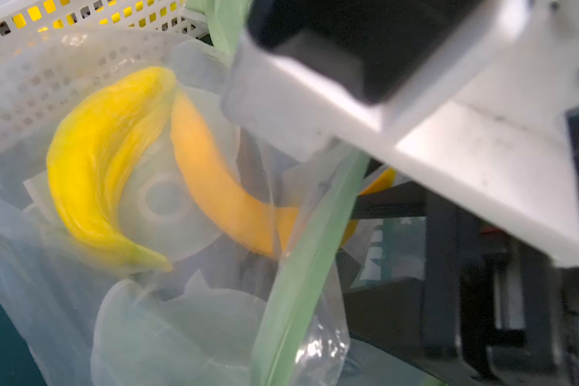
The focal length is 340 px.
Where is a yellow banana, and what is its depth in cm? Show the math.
Position in the image: (95, 165)
Edge pixels: (106, 265), (112, 83)
Span in pixels = sqrt((112 - 106)**2 + (265 - 83)**2) = 182 px
Actual span ~ 10.9 cm
Distance = focal length * actual span / span in pixels = 340 * 10.9 / 182 = 20.4 cm
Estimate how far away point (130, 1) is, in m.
0.254
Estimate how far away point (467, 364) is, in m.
0.094
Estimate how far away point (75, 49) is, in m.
0.246
